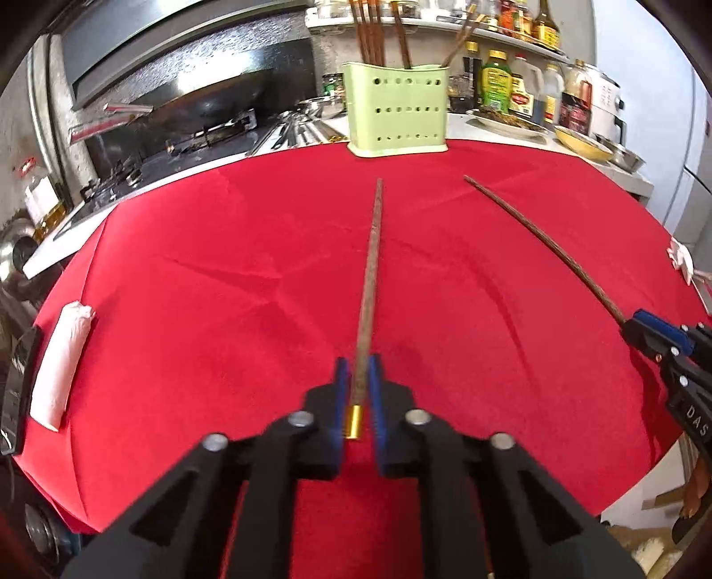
Question: please estimate depth for the point at (287, 255)
Answer: I'd estimate 0.203 m.

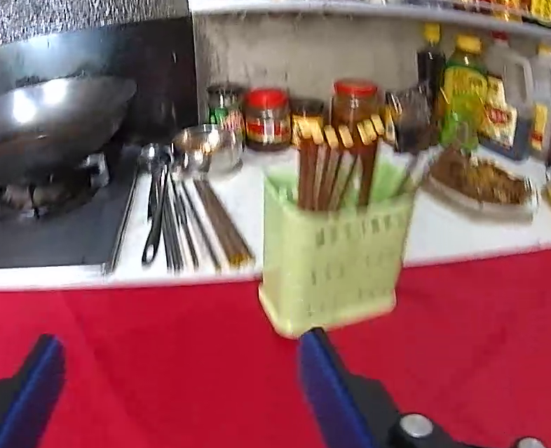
Question: please estimate depth for the point at (37, 304)
Answer: I'd estimate 0.440 m.

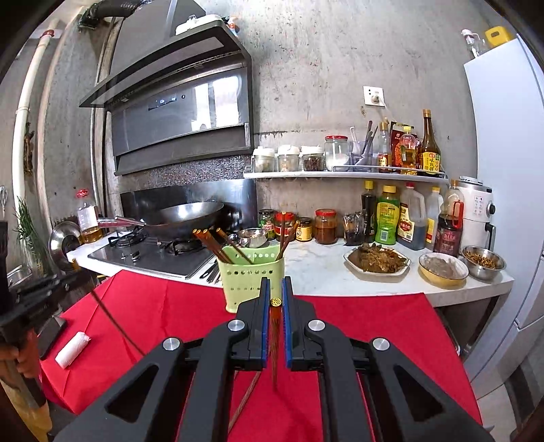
Question: please estimate depth for the point at (362, 63)
Answer: I'd estimate 0.621 m.

